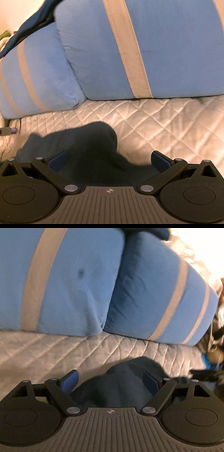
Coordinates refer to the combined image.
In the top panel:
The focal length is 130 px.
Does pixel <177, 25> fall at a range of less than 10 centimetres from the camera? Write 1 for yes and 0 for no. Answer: 0
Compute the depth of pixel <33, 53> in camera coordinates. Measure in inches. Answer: 12.5 inches.
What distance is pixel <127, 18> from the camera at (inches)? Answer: 7.1 inches.
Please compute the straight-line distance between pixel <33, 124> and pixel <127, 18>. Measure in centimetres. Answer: 54.2 centimetres.
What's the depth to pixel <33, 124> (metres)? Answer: 0.501 metres.
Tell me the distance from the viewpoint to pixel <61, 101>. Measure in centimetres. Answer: 37.0 centimetres.
